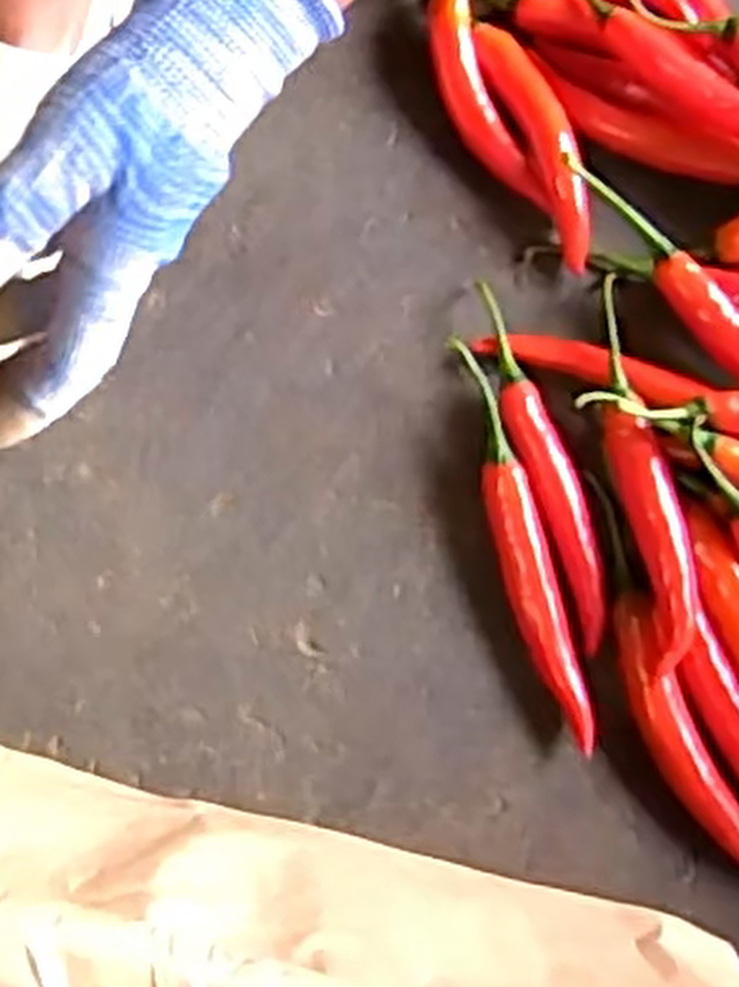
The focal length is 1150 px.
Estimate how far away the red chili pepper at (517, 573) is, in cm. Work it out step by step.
Endpoints: (459, 342), (582, 753)
Real size ~ 16.9 cm
Size in pixels = sqrt((582 - 459)**2 + (753 - 342)**2) = 429 px
Depth = focal length * real size / size in pixels = 1150 * 16.9 / 429 = 45.3 cm
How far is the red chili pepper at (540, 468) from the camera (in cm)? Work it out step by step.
Endpoints: (479, 284), (604, 633)
Real size ~ 14.9 cm
Size in pixels = sqrt((604 - 479)**2 + (633 - 284)**2) = 371 px
Depth = focal length * real size / size in pixels = 1150 * 14.9 / 371 = 46.2 cm
